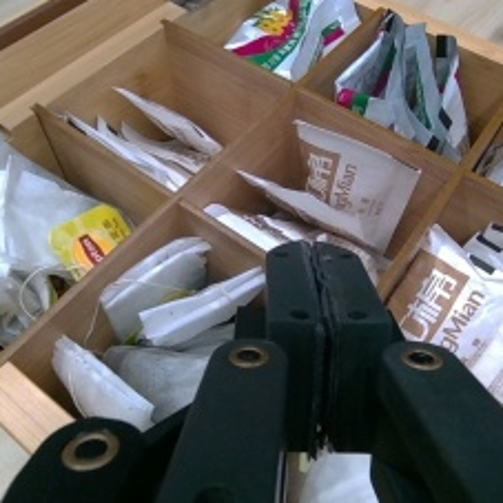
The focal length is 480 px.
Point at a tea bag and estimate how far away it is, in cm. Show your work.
Position in the image: (103, 395)
Edges: (80, 411), (113, 372)
Apparent span = √((113 - 80)² + (411 - 372)²) = 51 px
True span ≈ 1.4 cm
Distance = focal length · true span / apparent span = 480 · 1.4 / 51 = 13.2 cm
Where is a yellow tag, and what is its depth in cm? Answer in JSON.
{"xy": [94, 231], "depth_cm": 16.4}
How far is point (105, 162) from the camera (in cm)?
16.9
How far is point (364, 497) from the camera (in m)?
0.124
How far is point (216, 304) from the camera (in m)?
0.142
